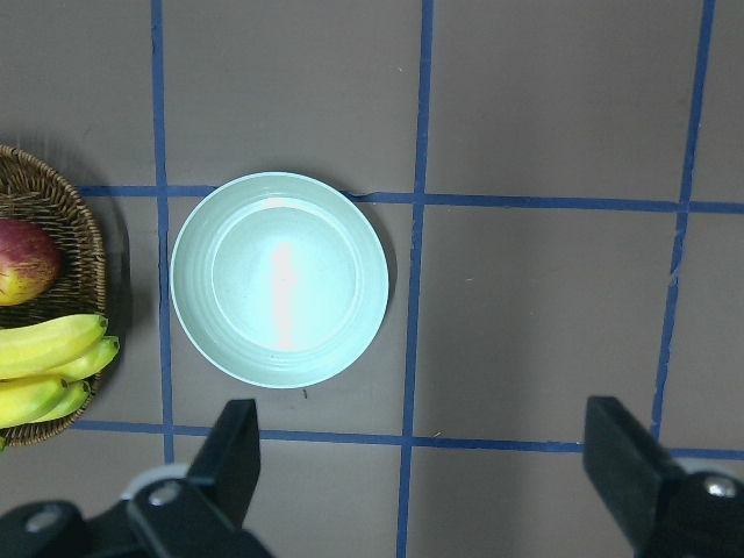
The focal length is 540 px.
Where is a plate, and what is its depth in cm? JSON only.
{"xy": [280, 266], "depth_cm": 50.8}
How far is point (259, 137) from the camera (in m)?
0.49
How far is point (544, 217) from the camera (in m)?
0.50
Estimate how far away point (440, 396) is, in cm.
53.0
